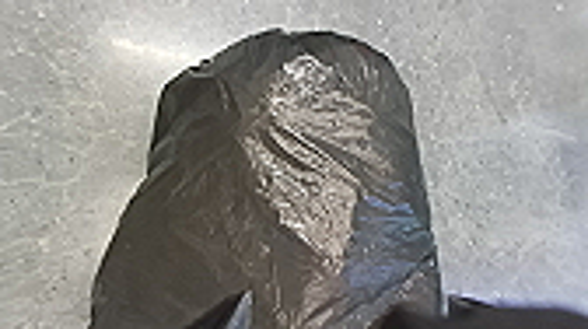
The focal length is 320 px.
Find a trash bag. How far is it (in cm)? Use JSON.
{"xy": [274, 218], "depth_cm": 20.1}
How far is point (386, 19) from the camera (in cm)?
59.4
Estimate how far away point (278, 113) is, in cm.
21.2
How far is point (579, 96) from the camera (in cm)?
82.6
